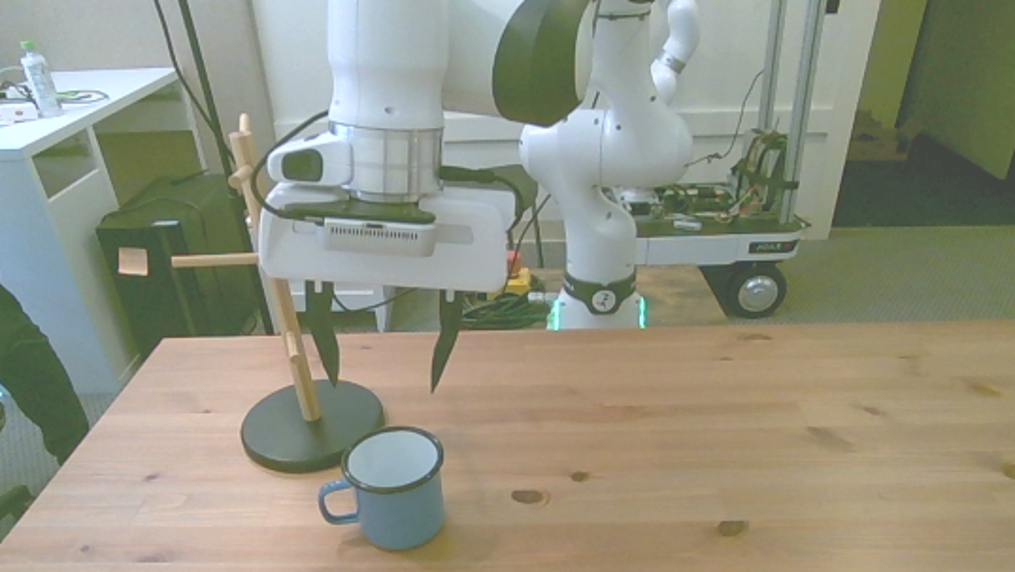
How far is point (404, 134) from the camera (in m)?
0.521
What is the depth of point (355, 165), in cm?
52.9
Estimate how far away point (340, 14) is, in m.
0.492
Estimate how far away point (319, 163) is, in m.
0.535
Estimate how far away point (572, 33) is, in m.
0.536
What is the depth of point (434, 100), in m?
0.533
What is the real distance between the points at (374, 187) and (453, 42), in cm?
12.9
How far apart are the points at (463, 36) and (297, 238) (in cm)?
19.9
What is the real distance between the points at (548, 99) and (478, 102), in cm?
5.9
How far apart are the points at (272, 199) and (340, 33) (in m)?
0.131
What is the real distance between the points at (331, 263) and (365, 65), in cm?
15.5
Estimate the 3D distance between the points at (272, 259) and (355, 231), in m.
0.071
